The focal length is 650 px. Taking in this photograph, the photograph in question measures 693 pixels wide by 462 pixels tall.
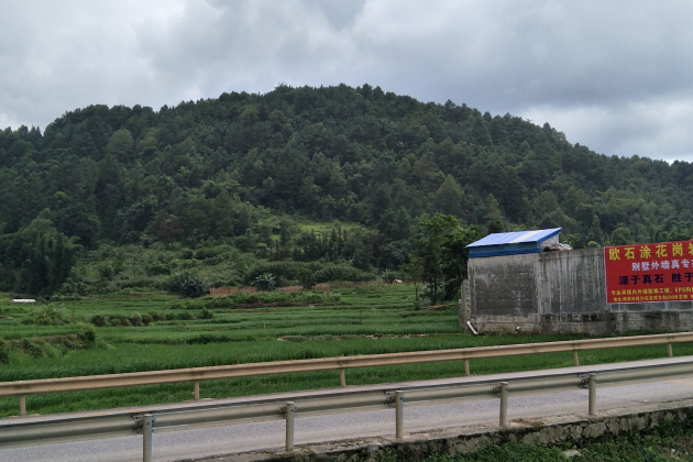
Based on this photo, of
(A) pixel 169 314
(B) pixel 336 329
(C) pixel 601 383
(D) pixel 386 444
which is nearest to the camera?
(D) pixel 386 444

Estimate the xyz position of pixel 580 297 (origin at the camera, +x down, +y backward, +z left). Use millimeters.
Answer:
(3061, -29901, -10594)

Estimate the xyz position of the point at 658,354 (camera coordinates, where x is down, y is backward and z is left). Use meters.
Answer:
(3.86, -20.43, -9.63)

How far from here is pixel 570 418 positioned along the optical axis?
944 centimetres

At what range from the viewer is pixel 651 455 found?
9.30 meters

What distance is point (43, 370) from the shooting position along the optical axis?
56.7 feet

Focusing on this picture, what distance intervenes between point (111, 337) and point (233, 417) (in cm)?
2766

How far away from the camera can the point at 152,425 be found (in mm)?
6570

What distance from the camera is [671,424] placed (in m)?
10.2

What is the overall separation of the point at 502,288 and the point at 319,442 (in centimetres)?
2518

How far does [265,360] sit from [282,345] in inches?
176

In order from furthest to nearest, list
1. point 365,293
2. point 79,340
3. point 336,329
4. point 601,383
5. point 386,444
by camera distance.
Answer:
point 365,293 → point 336,329 → point 79,340 → point 601,383 → point 386,444

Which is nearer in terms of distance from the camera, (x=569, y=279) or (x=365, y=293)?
(x=569, y=279)

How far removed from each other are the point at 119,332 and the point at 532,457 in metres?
31.5

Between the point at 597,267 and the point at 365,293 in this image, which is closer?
the point at 597,267

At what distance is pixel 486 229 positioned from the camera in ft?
184

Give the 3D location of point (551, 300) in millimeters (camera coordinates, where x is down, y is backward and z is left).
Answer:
(3291, -30581, -9534)

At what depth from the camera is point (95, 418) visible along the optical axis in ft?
20.9

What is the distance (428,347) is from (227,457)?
17806mm

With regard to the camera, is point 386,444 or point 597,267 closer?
point 386,444

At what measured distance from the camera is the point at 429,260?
52898 mm

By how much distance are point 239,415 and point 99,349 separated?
21284mm

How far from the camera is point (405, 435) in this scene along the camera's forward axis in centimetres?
840
